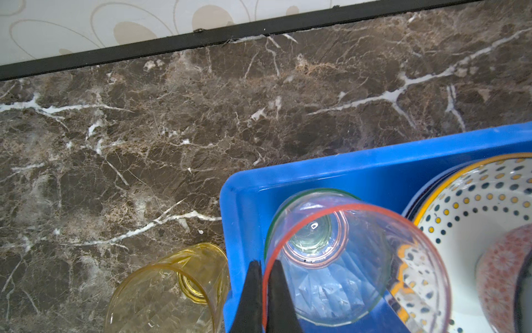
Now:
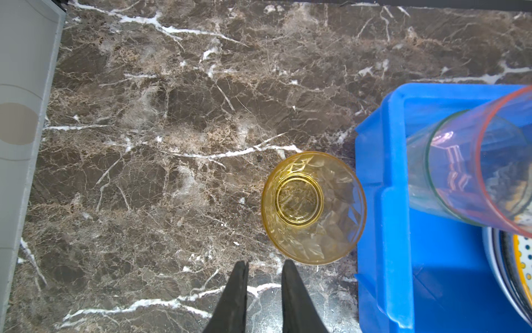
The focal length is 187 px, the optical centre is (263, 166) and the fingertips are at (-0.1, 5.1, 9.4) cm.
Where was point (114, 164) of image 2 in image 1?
[16, 268]
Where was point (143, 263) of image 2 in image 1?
out of view
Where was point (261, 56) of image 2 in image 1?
[148, 120]
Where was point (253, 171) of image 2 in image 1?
[157, 247]
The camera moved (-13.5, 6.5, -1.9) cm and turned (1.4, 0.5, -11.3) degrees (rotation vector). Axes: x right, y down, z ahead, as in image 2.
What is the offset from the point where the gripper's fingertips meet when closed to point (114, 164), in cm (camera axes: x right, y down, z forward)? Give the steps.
In image 1: (16, 268)
Lens distortion: small
Corrected for the turn = (16, 268) rotated by (-1.4, -0.5, 11.3) degrees = (-7, 223)
Disparity in x = -7 − 114 = -121 px
Pixels from centre = -7 − 263 = -270 px
Depth = (focal length × move right − pixels from centre × move ahead) / disparity = (187 × (-13.5) − (-270) × (-1.9)) / (-121) = (-2524.5 − 513) / (-121) = -3037.5 / (-121) = 25.1 cm
Right of the camera = (x − centre x) × depth / focal length = (114 − 263) × 25.1 / 187 = -20.0 cm
Down from the camera = (y − centre y) × depth / focal length = (164 − 166) × 25.1 / 187 = -0.3 cm
Offset = (right, down, depth) − fingertips = (-20.0, -0.3, 25.1) − (-0.1, 5.1, 9.4) = (-19.9, -5.4, 15.7) cm
Is that point where the fingertips would close? no
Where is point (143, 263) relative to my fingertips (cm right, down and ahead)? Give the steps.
In image 1: out of view, so can't triangulate
Estimated depth ≈ 23.7 cm
Right of the camera ≈ -15.2 cm
Down from the camera ≈ 11.5 cm
Offset = (right, down, depth) − fingertips = (-15.2, 11.5, 23.7) − (-0.1, 5.1, 9.4) = (-15.1, 6.4, 14.3) cm
Is that point where the fingertips would close? no
